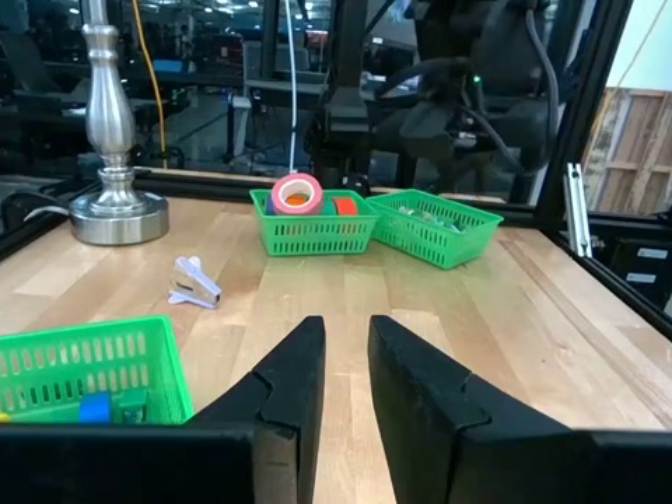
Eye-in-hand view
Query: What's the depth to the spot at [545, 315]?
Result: About 0.509 meters
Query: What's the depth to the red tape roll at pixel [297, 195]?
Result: About 0.569 meters
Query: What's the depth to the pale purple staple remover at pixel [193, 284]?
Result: About 0.445 meters
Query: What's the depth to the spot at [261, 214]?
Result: About 0.549 meters
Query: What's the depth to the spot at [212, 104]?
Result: About 3.366 meters
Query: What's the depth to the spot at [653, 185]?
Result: About 3.645 meters
